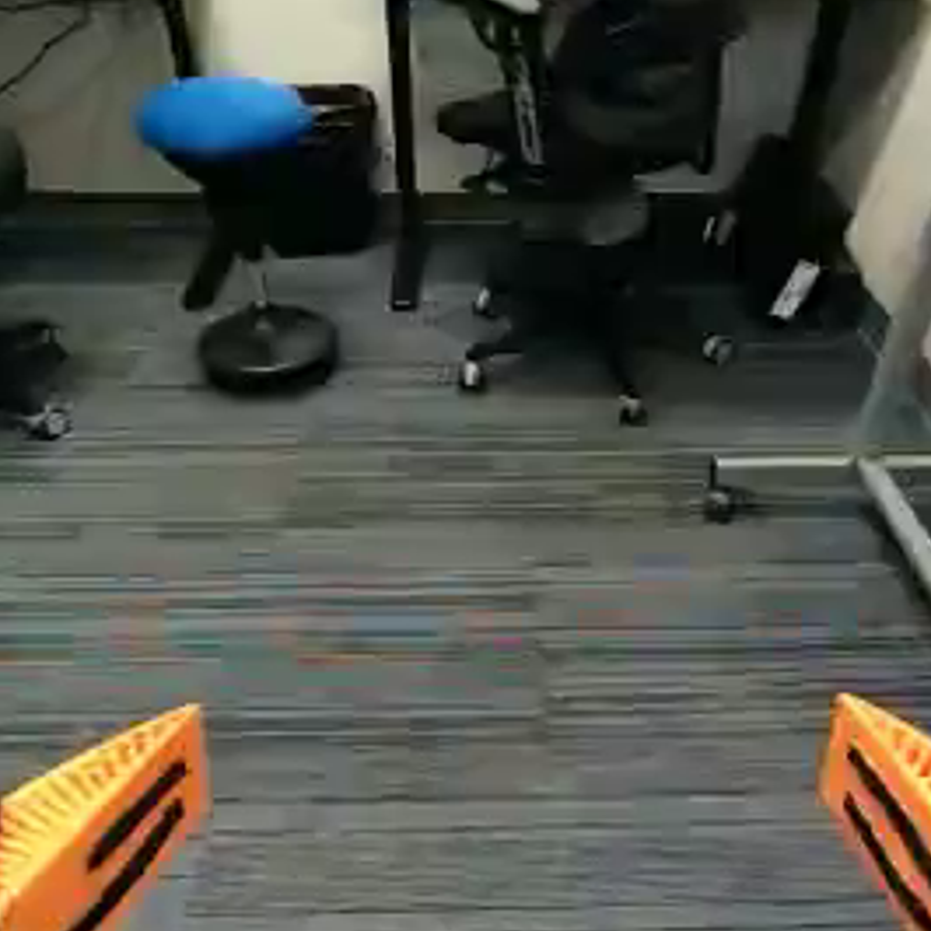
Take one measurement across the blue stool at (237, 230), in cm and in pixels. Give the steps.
Physical size ≈ 60.2 cm
Endpoints: (221, 78), (255, 391)
Size in the image = √((255 - 221)² + (391 - 78)²) = 315 px
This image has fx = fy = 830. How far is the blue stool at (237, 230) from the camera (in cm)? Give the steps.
Depth = focal length × physical size / size in the image = 830 × 60.2 / 315 = 158.6 cm
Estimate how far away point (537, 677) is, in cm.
126.3
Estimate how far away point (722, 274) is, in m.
2.379
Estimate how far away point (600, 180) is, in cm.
173.1
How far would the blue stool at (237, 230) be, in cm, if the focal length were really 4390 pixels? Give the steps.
Depth = focal length × physical size / size in the image = 4390 × 60.2 / 315 = 839.0 cm
